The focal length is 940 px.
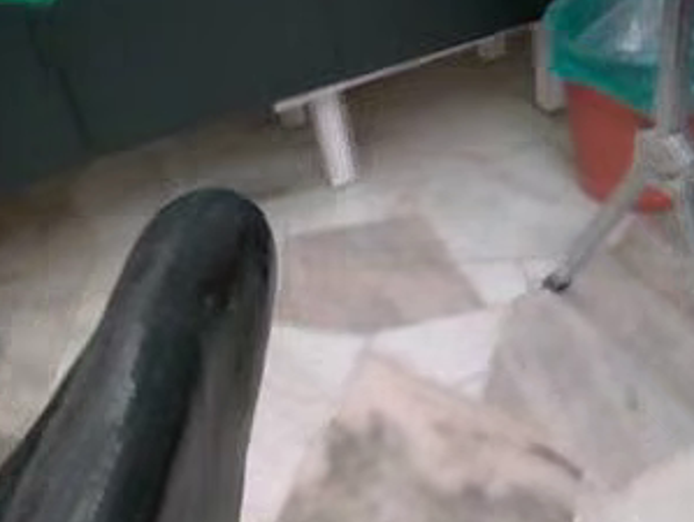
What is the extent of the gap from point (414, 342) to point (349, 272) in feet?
0.495

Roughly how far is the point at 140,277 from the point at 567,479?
875 mm

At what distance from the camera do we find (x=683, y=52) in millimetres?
801

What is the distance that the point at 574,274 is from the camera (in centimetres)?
107.8

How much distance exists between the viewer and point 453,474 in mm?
916

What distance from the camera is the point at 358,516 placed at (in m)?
0.896

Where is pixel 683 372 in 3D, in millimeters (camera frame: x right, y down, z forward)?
(355, 118, 970)

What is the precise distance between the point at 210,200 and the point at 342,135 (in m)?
1.190

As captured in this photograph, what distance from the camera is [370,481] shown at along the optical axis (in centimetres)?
92.6

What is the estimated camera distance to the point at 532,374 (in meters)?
0.998

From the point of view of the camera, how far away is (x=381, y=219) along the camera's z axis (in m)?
1.237

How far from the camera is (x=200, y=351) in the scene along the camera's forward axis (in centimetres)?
7.1

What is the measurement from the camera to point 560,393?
97.4 centimetres

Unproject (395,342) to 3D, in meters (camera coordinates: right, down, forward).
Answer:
(0.057, 0.094, 1.065)

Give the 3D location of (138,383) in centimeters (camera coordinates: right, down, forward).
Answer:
(-1.4, 0.9, 6.4)
